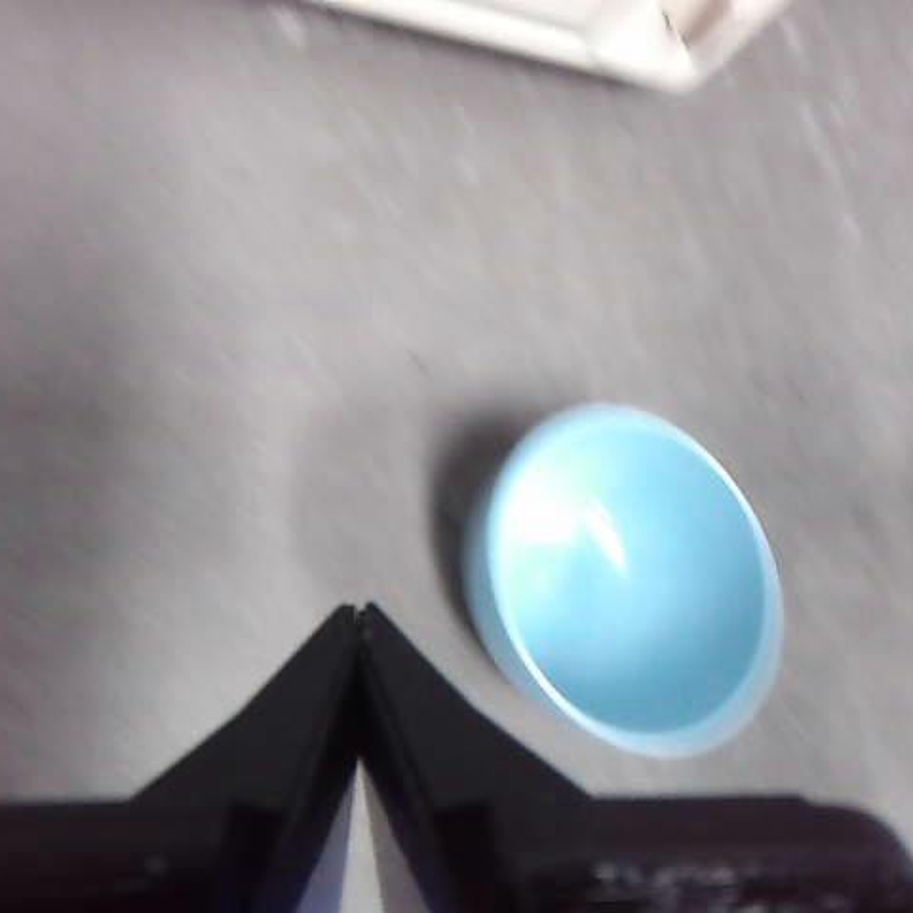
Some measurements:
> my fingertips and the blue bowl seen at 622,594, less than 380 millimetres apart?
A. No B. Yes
B. Yes
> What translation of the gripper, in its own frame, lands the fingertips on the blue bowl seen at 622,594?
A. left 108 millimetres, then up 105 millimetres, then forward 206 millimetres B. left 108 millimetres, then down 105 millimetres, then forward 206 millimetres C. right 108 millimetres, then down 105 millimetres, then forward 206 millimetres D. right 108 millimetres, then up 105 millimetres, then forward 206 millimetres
C. right 108 millimetres, then down 105 millimetres, then forward 206 millimetres
